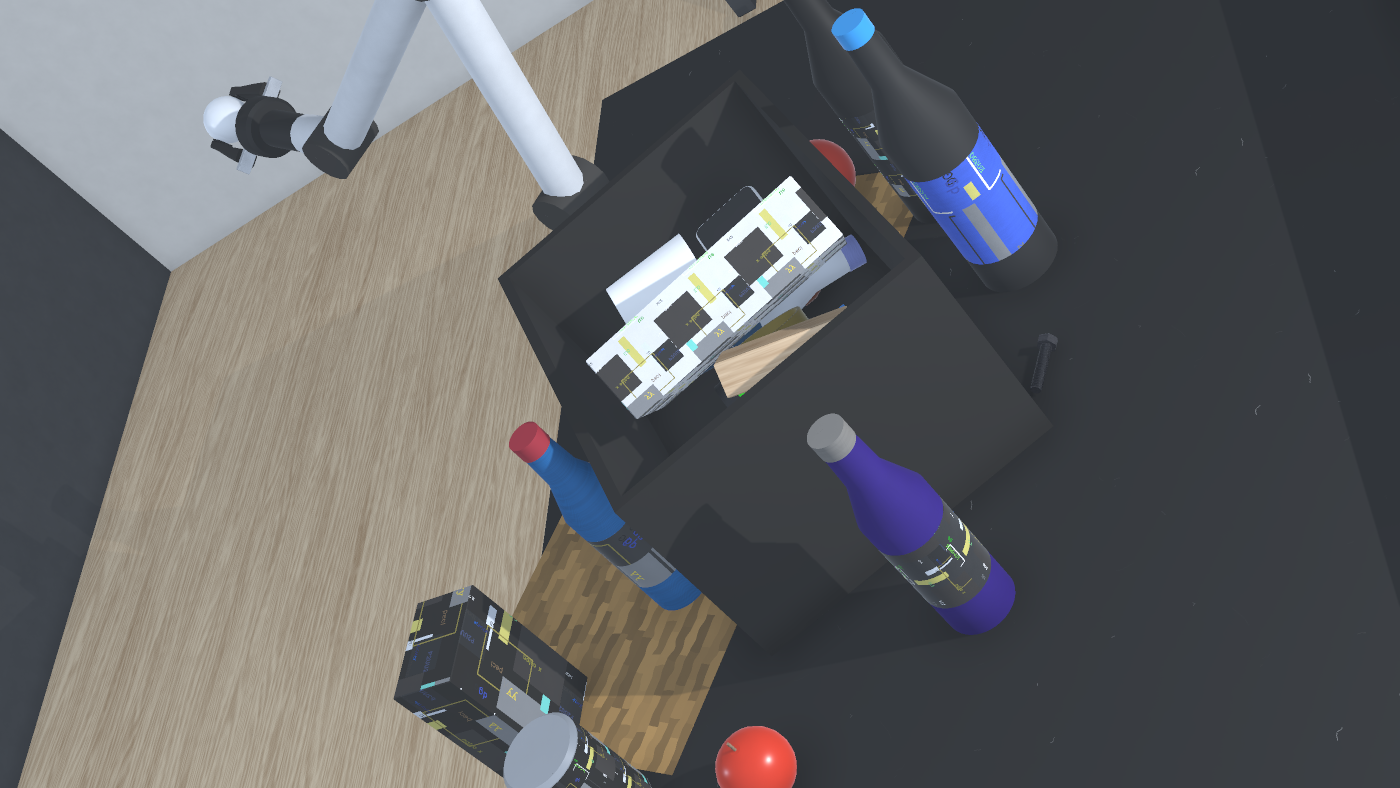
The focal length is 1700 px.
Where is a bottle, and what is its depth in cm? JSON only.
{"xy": [916, 531], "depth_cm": 121.8}
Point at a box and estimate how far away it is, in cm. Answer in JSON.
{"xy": [717, 300], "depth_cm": 131.5}
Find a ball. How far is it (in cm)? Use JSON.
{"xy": [222, 118], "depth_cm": 203.9}
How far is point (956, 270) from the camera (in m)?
1.574
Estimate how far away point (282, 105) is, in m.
1.988
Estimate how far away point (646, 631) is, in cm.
152.3
